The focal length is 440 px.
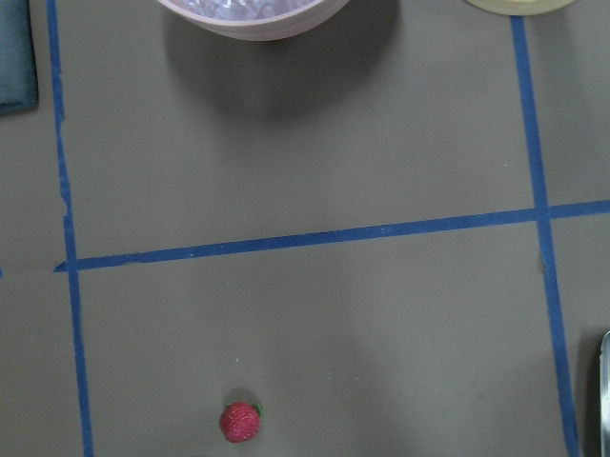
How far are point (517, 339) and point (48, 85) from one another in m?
0.459

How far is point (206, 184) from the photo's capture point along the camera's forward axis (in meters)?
0.380

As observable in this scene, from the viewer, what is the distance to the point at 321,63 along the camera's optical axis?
1.212 feet

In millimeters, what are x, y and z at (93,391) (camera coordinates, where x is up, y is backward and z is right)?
(-146, -389, -188)

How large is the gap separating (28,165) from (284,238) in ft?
0.810

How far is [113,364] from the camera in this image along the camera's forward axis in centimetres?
38.7

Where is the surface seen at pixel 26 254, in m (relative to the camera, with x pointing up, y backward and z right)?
(-0.025, -0.400, -0.255)

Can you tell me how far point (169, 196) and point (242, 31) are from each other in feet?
0.513

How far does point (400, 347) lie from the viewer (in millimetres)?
356

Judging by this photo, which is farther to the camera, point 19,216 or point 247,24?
point 19,216

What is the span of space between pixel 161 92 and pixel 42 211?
0.503 ft

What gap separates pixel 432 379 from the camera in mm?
352

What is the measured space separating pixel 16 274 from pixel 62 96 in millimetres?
168

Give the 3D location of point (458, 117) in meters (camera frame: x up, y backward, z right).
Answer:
(0.088, -0.354, 0.123)

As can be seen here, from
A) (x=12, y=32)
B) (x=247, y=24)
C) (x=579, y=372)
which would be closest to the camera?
(x=247, y=24)

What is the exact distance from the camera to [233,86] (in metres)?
0.379

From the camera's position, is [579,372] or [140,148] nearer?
[579,372]

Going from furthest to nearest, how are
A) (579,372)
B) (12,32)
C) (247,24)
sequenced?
(12,32)
(579,372)
(247,24)

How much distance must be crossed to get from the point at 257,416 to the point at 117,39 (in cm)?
34.8

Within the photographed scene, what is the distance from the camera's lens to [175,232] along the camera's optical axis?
0.382m

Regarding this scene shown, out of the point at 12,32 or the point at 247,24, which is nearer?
the point at 247,24

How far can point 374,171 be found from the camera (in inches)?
14.25

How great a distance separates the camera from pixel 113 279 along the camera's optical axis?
0.389 m
